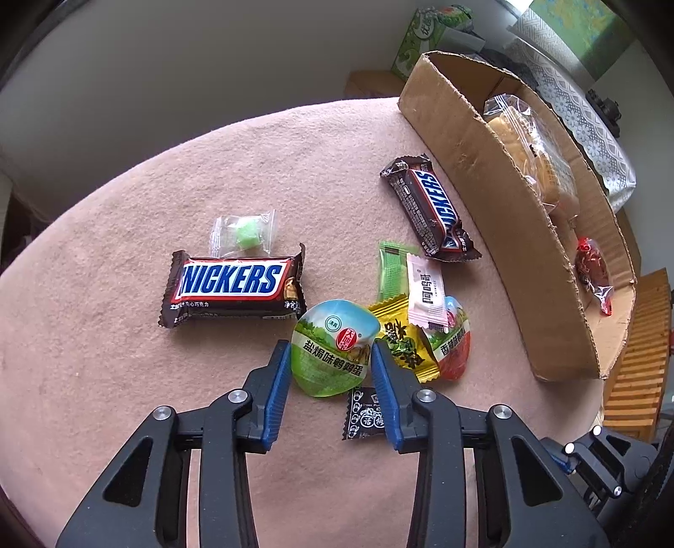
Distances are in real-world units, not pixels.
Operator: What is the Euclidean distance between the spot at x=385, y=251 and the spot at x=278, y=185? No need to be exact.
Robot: Approximately 7 cm
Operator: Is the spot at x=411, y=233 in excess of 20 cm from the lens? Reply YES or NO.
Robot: NO
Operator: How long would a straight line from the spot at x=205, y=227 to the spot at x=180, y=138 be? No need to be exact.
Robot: Approximately 60 cm
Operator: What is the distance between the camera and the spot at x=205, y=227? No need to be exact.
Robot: Approximately 13 cm
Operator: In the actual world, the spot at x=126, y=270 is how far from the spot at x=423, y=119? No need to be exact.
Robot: Approximately 23 cm
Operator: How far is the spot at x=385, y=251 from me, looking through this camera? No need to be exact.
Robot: Approximately 14 cm
